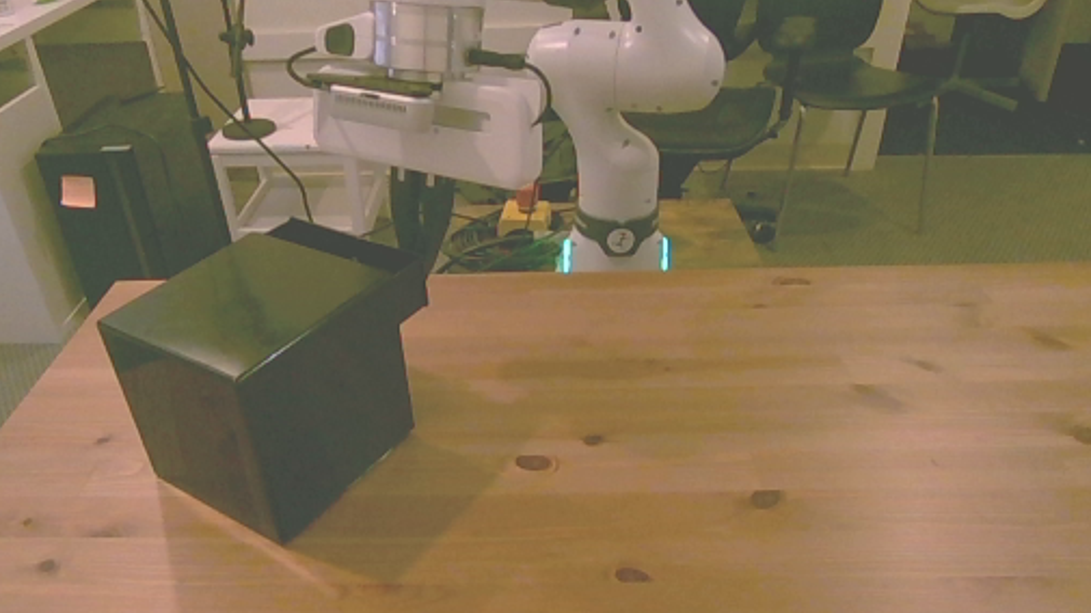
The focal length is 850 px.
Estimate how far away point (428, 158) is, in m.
0.658
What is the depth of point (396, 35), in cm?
60.7
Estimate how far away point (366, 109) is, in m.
0.674
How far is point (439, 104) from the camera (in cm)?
64.1
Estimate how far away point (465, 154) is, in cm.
64.0
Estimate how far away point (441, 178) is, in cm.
66.6
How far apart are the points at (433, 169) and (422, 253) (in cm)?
7.4
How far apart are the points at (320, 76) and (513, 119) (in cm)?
17.3
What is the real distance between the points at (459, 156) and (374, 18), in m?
0.115
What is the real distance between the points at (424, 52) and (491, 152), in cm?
8.5
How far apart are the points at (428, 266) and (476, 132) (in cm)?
13.0
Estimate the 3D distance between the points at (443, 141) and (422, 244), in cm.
9.2
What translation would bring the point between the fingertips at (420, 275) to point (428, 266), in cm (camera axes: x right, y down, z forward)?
0.8, -0.6, -1.2
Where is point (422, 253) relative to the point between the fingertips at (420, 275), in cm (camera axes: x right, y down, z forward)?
0.4, -1.6, -2.2
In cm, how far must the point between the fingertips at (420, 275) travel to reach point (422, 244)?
3.4
